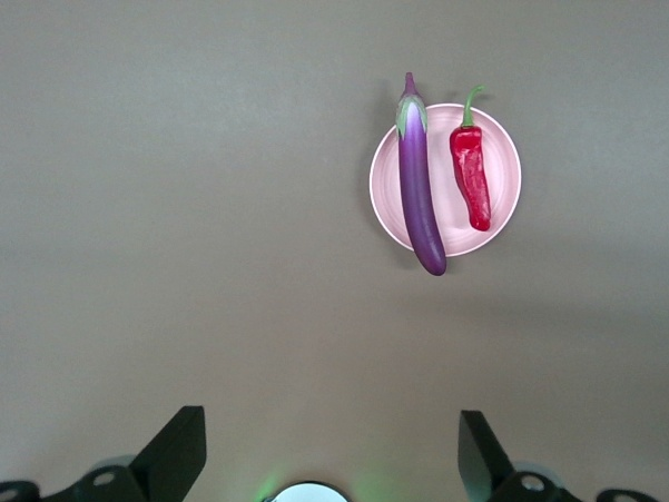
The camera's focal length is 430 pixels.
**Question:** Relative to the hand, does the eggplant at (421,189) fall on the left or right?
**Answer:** Right

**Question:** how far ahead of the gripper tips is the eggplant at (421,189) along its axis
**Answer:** 38.4cm

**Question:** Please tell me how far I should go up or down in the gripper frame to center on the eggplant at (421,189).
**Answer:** Up: 13.1cm

